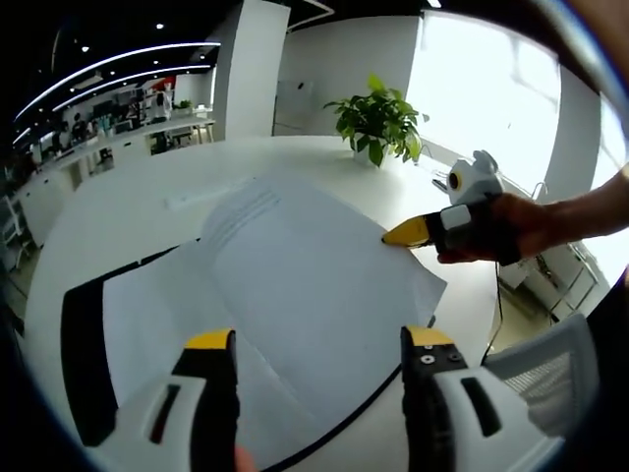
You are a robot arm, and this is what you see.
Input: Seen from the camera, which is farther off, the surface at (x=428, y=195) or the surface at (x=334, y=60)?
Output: I think the surface at (x=334, y=60).
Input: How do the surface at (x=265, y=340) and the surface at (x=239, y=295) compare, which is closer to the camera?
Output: the surface at (x=265, y=340)
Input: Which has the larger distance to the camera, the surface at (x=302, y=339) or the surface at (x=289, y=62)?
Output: I think the surface at (x=289, y=62).
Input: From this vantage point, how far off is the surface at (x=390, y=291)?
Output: It's about 19.1 cm away.
